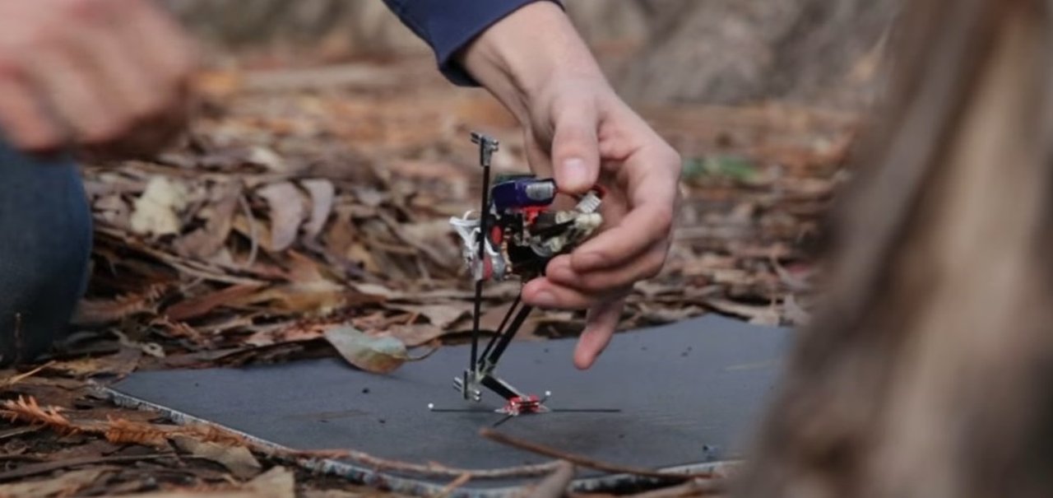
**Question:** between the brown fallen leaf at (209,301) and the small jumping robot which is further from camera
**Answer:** The brown fallen leaf.

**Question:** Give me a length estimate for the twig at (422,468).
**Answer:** 16 centimetres.

